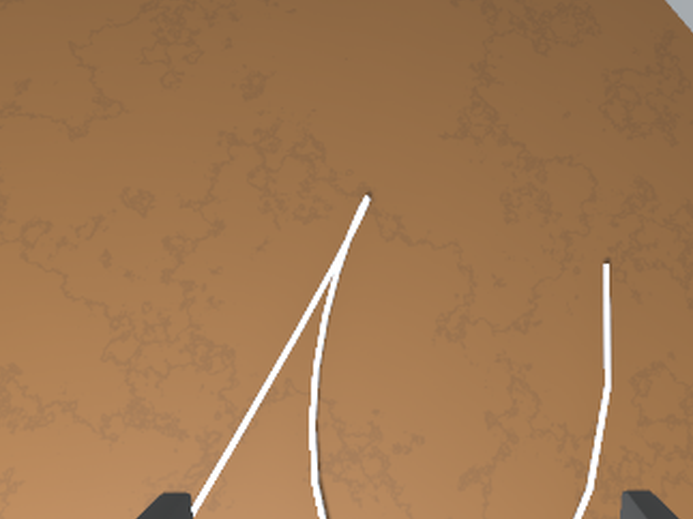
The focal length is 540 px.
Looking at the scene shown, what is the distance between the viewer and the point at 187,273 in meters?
0.282

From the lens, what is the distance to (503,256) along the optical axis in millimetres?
280

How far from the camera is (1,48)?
321mm

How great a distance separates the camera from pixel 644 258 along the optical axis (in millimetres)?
278

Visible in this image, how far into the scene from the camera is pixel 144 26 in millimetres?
324

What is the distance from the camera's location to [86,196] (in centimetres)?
29.5

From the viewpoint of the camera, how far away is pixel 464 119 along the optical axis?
0.304 meters

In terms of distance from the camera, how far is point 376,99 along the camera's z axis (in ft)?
1.012
